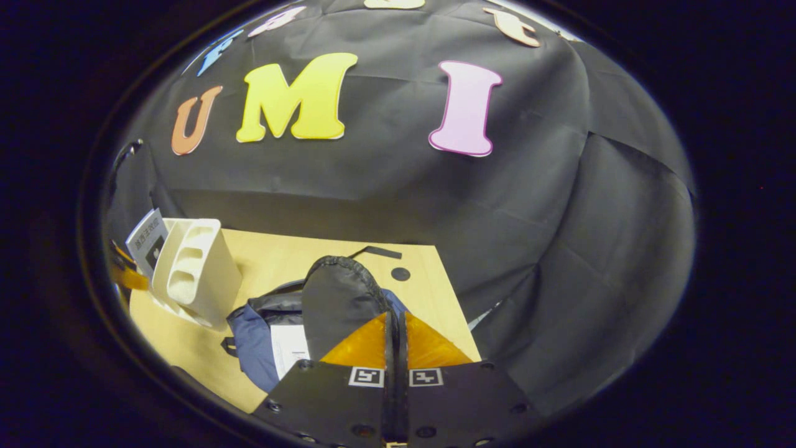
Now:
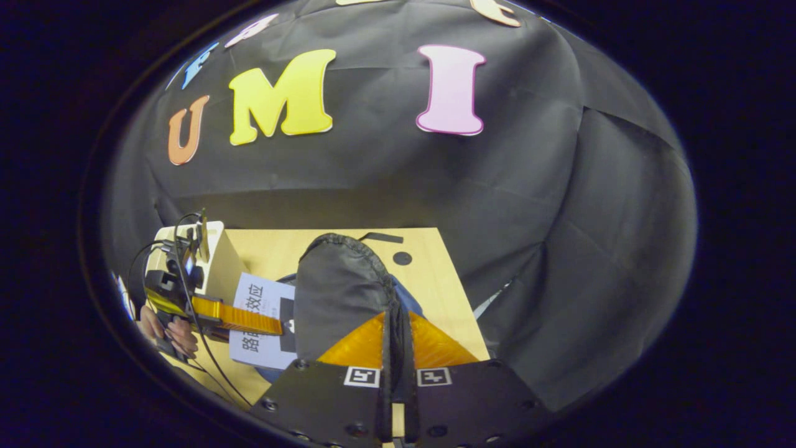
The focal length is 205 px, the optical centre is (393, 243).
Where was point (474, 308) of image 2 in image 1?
[468, 323]
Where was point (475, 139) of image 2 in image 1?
[483, 159]
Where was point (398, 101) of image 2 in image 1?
[412, 116]
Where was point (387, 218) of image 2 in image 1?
[387, 232]
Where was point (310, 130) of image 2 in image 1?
[320, 136]
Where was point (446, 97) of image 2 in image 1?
[460, 116]
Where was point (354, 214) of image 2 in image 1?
[354, 226]
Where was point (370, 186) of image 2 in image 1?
[375, 199]
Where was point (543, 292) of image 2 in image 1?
[535, 311]
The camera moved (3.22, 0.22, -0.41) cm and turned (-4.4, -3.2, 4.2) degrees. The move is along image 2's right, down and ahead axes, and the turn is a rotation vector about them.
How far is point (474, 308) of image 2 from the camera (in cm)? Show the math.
In image 1: (468, 323)
Lens distortion: too large to triangulate
Estimated depth: about 101.8 cm
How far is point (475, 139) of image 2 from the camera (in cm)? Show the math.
In image 1: (483, 159)
Lens distortion: too large to triangulate
Estimated depth: about 44.4 cm
